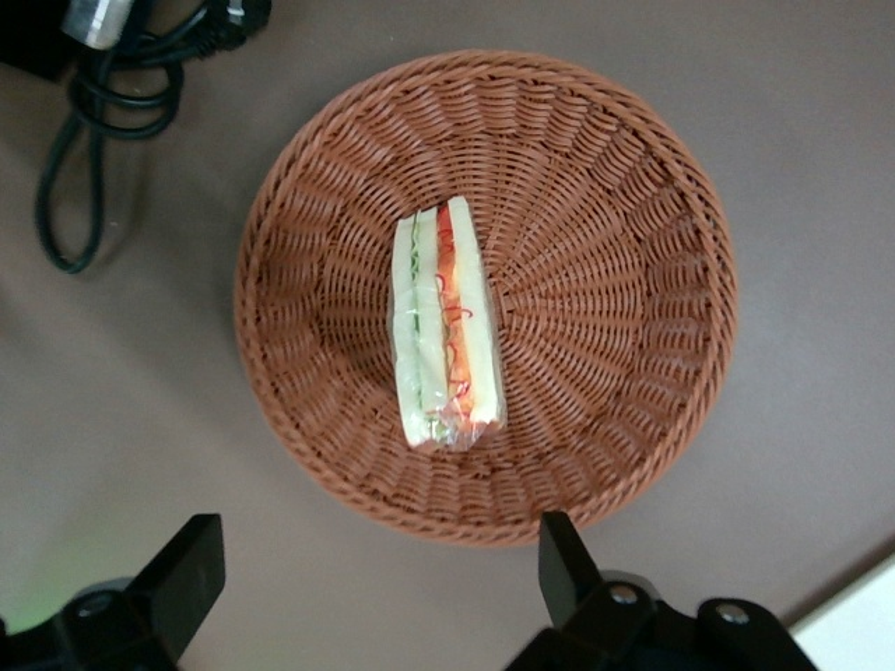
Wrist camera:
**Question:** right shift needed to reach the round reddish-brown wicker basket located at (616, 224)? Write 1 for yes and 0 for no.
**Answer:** 1

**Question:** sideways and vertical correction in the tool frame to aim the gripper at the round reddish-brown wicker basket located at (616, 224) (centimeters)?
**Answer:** Right: 11.7 centimeters, up: 9.6 centimeters.

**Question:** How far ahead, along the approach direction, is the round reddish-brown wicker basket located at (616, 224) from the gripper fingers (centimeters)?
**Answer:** About 19.6 centimeters.

